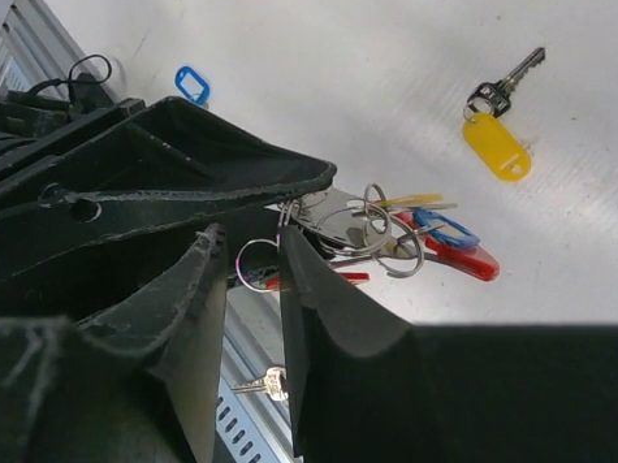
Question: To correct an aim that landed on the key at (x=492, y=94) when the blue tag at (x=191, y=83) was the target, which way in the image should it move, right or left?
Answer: Left

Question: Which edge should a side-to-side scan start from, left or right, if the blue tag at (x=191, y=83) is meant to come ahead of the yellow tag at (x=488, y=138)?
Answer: Left

